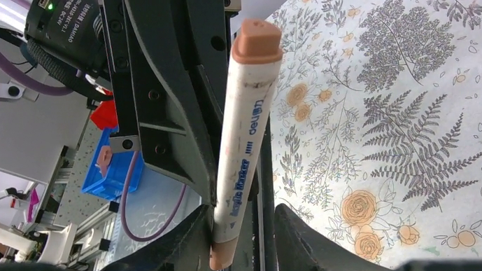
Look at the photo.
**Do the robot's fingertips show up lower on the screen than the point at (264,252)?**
No.

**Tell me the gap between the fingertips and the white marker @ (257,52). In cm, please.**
About 8.9 centimeters.

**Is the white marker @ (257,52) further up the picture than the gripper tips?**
Yes.

